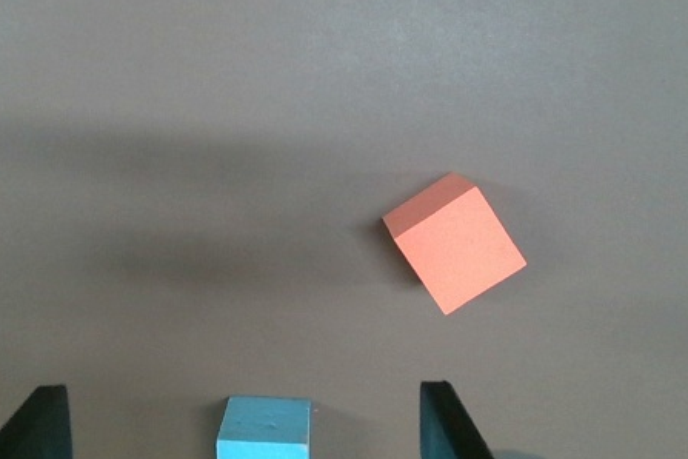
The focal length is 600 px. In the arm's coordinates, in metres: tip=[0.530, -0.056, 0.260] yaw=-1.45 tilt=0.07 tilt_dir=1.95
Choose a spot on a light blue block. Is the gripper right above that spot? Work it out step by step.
Light blue block: at (262, 441)
Spot straight below the gripper: (293, 207)
Gap right in the picture ~ -0.020 m
Gap up in the picture ~ -0.150 m
Picture right, in the arm's axes = (cos(yaw), sin(yaw)) = (cos(-1.45), sin(-1.45)) = (0.121, -0.993)
Picture up, in the arm's axes = (-sin(yaw), cos(yaw)) = (0.993, 0.121)
Move = gap right * picture right + gap up * picture up = -0.020 * (0.121, -0.993) + (-0.150) * (0.993, 0.121) = (-0.151, 0.002) m
Goal = tip + move = (0.530, -0.056) + (-0.151, 0.002) = (0.379, -0.054) m
Length of the move = sqrt((-0.151)**2 + 0.002**2) = 0.151 m
Lined up (within 0.02 m)? 0.151 >= 0.02, so no
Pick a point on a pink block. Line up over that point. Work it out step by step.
Pink block: at (447, 231)
Spot straight below the gripper: (293, 207)
Gap right in the picture ~ 0.096 m
Gap up in the picture ~ -0.004 m
Picture right, in the arm's axes = (cos(yaw), sin(yaw)) = (cos(-1.45), sin(-1.45)) = (0.121, -0.993)
Picture up, in the arm's axes = (-sin(yaw), cos(yaw)) = (0.993, 0.121)
Move = gap right * picture right + gap up * picture up = 0.096 * (0.121, -0.993) + (-0.004) * (0.993, 0.121) = (0.008, -0.096) m
Goal = tip + move = (0.530, -0.056) + (0.008, -0.096) = (0.538, -0.152) m
Length of the move = sqrt(0.008**2 + (-0.096)**2) = 0.096 m
Already lined up (within 0.02 m)? 0.096 >= 0.02, so no
